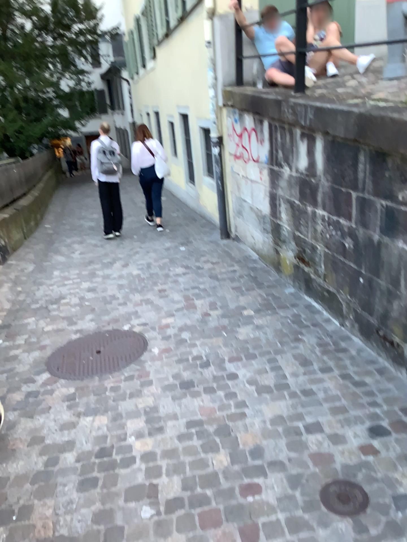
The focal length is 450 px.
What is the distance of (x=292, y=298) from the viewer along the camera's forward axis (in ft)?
12.5

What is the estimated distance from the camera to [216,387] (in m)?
2.67

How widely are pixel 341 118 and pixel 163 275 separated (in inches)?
106

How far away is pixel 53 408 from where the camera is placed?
2.65 metres

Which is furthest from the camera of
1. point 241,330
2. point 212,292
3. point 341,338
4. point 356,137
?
point 212,292

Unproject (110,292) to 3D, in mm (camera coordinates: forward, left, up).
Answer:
(4566, 938, -276)

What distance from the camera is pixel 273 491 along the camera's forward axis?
1.87 meters

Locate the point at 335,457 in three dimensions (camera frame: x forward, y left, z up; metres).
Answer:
(2.01, -0.59, -0.86)

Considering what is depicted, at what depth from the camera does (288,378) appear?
8.67 ft

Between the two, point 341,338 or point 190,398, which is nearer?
point 190,398

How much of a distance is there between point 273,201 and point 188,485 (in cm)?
287

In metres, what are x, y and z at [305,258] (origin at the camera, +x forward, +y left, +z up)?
(3.75, -0.86, 0.06)

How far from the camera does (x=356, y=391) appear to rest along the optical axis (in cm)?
245

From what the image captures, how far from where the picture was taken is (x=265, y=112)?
13.0 feet

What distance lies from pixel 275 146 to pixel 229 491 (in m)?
2.93

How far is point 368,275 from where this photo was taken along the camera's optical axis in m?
2.76

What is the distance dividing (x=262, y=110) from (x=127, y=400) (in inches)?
108

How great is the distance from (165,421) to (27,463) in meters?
0.70

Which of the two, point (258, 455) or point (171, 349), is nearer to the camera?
point (258, 455)

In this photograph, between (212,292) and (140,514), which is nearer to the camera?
(140,514)

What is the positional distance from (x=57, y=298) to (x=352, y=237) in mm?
3017

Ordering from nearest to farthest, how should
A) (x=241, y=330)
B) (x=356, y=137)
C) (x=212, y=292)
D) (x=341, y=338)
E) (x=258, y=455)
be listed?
(x=258, y=455)
(x=356, y=137)
(x=341, y=338)
(x=241, y=330)
(x=212, y=292)

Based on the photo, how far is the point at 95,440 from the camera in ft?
7.59
